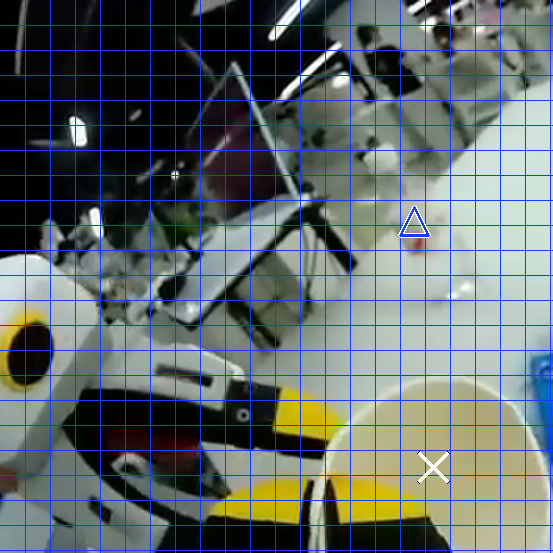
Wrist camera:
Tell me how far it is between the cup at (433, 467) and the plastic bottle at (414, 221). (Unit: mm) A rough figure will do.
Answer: Straight line: 296 millimetres.
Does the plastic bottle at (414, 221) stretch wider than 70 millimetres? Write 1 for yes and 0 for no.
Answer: 0
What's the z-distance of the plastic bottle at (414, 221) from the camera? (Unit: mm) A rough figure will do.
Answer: The camera is 381 millimetres from the plastic bottle at (414, 221).
